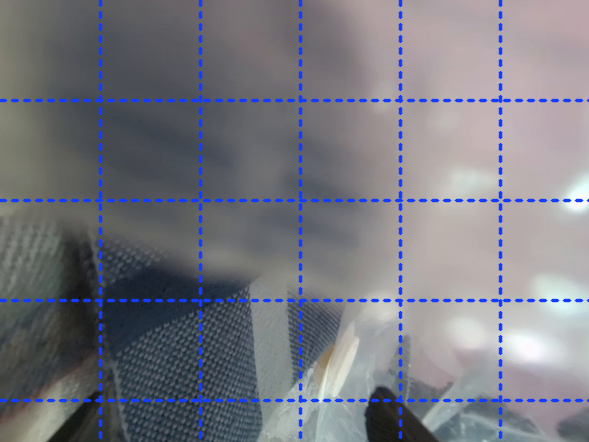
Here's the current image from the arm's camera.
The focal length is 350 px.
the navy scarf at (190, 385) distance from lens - 11.6 centimetres
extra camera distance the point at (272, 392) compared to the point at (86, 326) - 6.5 centimetres
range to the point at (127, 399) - 9.7 centimetres
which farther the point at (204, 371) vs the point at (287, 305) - the point at (287, 305)
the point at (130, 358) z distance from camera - 9.7 centimetres
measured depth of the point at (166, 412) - 10.8 centimetres
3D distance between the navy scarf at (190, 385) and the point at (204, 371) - 0.7 centimetres
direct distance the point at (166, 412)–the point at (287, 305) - 7.7 centimetres
